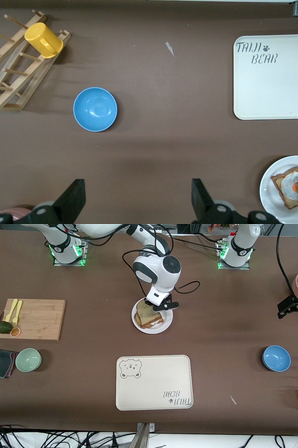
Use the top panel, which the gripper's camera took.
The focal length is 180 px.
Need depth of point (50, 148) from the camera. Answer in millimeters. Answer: Point (50, 148) sits about 606 mm away.
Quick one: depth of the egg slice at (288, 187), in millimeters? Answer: Approximately 557 mm.
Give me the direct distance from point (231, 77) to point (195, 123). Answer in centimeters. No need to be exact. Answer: approx 19 cm
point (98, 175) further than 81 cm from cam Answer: Nope
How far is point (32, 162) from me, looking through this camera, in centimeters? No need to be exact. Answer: I'd estimate 61 cm.
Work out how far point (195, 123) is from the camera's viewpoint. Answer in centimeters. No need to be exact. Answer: Maybe 59 cm.
